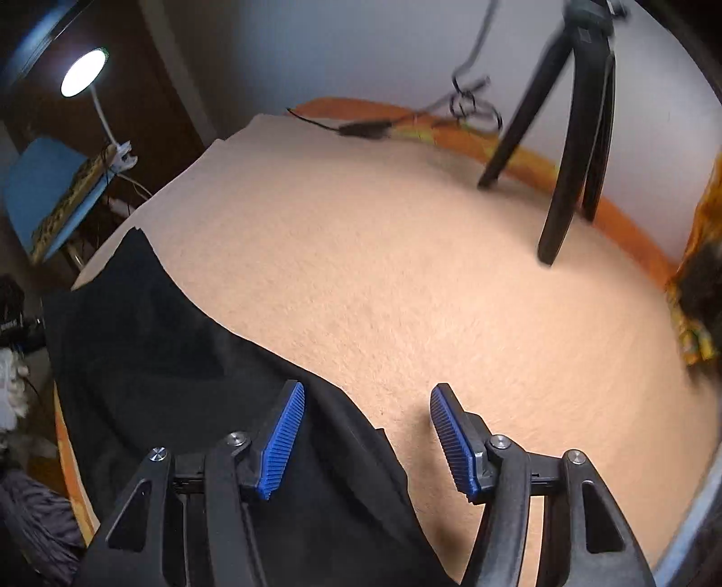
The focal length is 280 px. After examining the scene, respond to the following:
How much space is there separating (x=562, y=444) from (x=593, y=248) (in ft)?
0.515

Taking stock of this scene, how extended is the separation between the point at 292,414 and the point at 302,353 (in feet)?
0.210

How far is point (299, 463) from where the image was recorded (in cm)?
12.0

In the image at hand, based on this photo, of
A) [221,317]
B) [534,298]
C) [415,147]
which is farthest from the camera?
[415,147]

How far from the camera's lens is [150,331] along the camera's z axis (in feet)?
0.602

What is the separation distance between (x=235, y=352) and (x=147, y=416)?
85 millimetres

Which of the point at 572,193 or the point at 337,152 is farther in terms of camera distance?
the point at 337,152

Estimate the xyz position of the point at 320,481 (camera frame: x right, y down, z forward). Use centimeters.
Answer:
(-2.0, 8.0, 11.7)

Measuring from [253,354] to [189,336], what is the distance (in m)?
0.059

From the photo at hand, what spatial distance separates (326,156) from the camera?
0.270 metres

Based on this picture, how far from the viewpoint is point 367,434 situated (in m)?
0.127

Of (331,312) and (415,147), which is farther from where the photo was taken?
(415,147)

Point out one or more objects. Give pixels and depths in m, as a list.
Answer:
- pants (189,361): 0.155 m

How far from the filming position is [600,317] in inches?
5.52

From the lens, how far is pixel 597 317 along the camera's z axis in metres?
0.141

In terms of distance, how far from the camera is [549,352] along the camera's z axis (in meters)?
0.139

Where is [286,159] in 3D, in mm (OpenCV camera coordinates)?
(-89, -180, 282)

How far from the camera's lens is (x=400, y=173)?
0.233 meters
